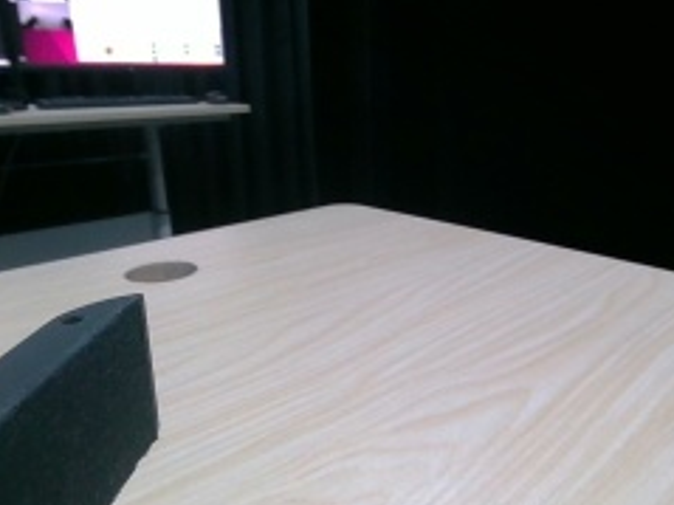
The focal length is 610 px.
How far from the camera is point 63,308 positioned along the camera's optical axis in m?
0.382

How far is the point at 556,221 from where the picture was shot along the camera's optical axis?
1419mm

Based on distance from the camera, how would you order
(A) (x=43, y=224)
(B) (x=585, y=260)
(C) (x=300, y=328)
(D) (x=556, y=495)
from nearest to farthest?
1. (D) (x=556, y=495)
2. (C) (x=300, y=328)
3. (B) (x=585, y=260)
4. (A) (x=43, y=224)

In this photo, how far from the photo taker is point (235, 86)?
2.481m

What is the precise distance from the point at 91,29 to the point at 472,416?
1.947m

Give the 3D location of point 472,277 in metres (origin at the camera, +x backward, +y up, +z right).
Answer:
(-0.413, -0.018, 0.093)

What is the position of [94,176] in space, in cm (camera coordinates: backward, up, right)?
(-215.3, 25.5, -81.2)

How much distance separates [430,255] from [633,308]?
15.8 centimetres

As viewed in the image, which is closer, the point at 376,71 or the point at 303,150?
the point at 376,71

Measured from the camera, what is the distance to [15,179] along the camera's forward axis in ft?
6.632

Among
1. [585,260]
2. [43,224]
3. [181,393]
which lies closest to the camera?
[181,393]

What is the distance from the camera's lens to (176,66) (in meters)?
2.054

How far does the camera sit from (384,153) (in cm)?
166.9

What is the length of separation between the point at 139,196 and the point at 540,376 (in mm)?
2148

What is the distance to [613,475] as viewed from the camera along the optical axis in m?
0.209

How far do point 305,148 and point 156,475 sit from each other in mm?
2627

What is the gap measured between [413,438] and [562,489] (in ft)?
0.194

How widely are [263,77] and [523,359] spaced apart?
2.452 m

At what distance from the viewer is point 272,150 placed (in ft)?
8.820

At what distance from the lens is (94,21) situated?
1886 mm

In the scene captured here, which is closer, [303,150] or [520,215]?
[520,215]

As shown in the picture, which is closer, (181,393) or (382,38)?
(181,393)

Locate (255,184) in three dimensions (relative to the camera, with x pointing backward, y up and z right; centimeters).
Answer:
(-267.1, 28.7, -34.1)
